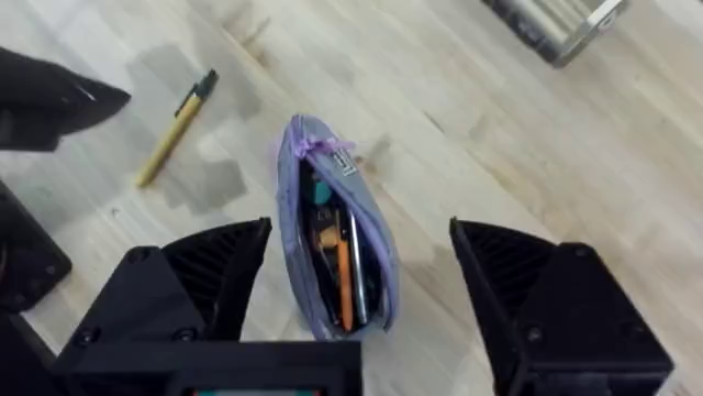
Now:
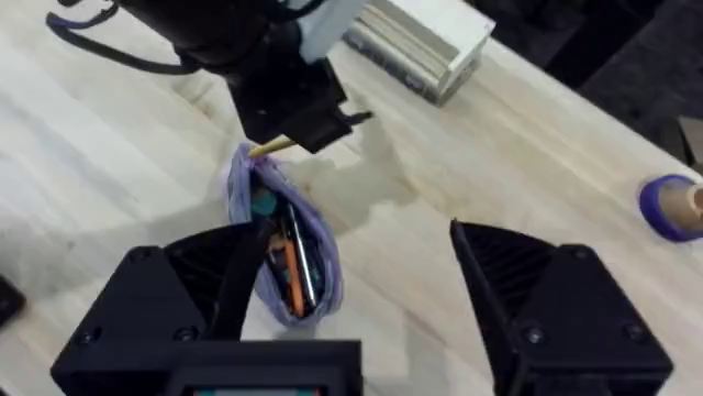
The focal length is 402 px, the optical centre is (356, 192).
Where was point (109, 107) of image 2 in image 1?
[151, 48]
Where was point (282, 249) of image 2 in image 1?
[335, 248]
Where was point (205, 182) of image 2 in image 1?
[255, 150]
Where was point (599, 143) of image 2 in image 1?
out of view
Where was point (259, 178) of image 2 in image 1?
[311, 166]
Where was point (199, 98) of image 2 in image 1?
[253, 41]
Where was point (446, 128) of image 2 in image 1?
[563, 99]
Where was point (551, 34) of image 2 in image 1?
out of view
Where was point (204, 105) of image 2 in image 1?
[259, 51]
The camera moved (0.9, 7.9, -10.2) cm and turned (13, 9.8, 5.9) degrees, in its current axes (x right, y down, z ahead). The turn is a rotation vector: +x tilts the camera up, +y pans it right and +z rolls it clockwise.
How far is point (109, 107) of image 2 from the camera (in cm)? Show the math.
Match in image 1: (151, 48)
Lens distortion: small
Without the rotation = (151, 48) rotated by (-13, -9.8, -5.9) degrees = (58, 161)
Shift in y = 161 - 107 = 54 px
Pixels from centre = 161 - 192 = -31 px
Depth = (focal length * move down - pixels from centre * move ahead) / shift = (402 * 7.9 - (-31) * (-10.2)) / 54 = (3175.8 - 316.2) / 54 = 2859.6 / 54 = 53.0 cm
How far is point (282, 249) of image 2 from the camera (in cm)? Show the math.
Match in image 1: (335, 248)
Lens distortion: small
Without the rotation = (335, 248) rotated by (-13, -9.8, -5.9) degrees = (272, 354)
Shift in y = 354 - 249 = 105 px
Pixels from centre = 354 - 192 = 162 px
Depth = (focal length * move down - pixels from centre * move ahead) / shift = (402 * 7.9 - 162 * (-10.2)) / 105 = (3175.8 - (-1652.4)) / 105 = 4828.2 / 105 = 46.0 cm
